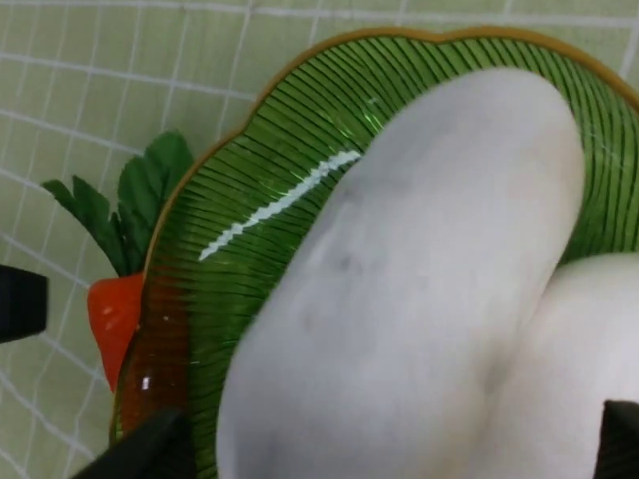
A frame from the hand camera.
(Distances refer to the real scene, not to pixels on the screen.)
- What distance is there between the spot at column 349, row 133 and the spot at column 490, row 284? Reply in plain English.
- The estimated distance from the spot at column 490, row 284 to the spot at column 349, row 133 is 4.1 inches.
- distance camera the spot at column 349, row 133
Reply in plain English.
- The spot at column 349, row 133 sits 10.2 inches from the camera.
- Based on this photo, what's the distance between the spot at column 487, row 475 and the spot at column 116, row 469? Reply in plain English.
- The spot at column 487, row 475 and the spot at column 116, row 469 are 4.0 inches apart.
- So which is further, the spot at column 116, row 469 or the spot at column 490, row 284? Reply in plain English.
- In this photo, of the spot at column 116, row 469 and the spot at column 490, row 284, the more distant one is the spot at column 490, row 284.
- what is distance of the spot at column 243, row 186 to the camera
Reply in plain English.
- From the lens, the spot at column 243, row 186 is about 11.2 inches away.
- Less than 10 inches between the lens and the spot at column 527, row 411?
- Yes
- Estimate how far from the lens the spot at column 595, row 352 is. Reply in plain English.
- Relative to the camera, the spot at column 595, row 352 sits at a depth of 6.3 inches.
